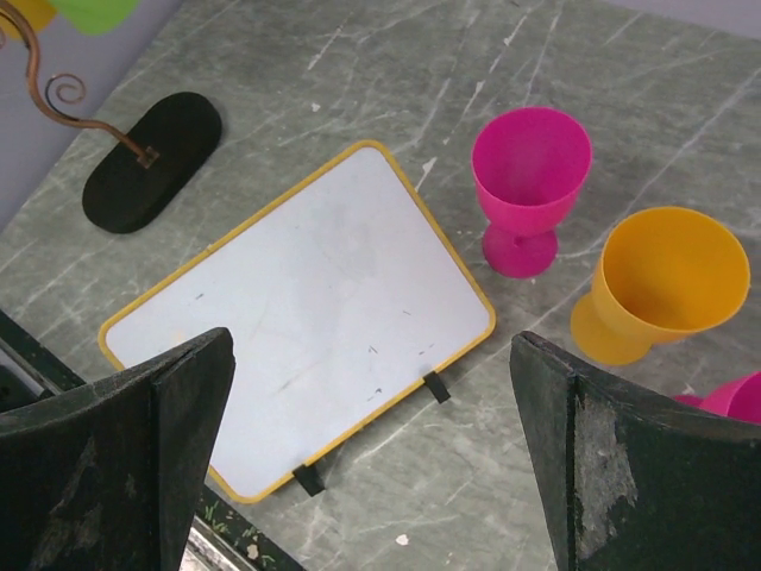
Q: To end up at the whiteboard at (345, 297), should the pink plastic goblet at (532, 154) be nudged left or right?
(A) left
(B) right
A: (A)
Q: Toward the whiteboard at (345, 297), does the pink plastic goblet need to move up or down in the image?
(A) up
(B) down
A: (B)
